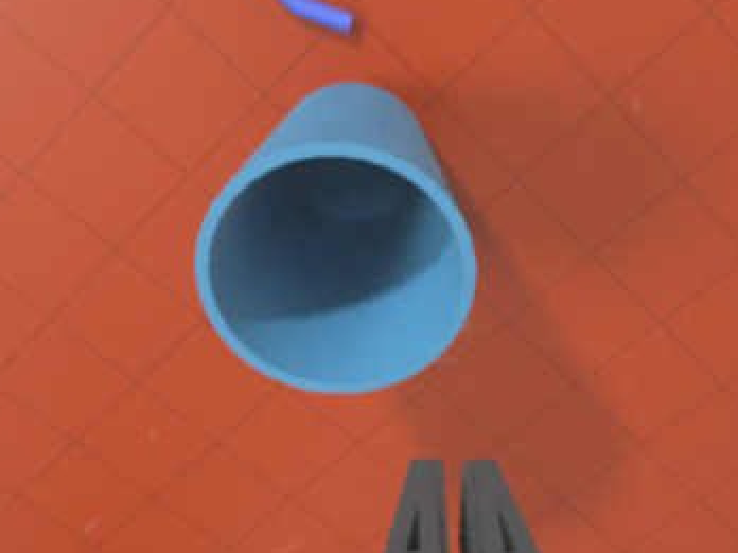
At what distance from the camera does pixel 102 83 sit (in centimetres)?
29.4

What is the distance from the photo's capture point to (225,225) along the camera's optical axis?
237mm

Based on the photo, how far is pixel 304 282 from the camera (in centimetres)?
27.3

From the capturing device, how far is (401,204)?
30.1 centimetres

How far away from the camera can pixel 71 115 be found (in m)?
0.30

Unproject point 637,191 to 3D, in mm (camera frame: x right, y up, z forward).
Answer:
(85, 27, 303)

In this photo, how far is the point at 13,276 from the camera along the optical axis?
12.78 inches

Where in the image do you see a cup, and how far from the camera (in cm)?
(338,248), 29.3 cm

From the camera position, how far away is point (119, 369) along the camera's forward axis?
34.0cm

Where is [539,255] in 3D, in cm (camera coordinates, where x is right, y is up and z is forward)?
(5.6, 0.7, 31.5)

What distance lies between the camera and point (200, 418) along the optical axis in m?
0.35
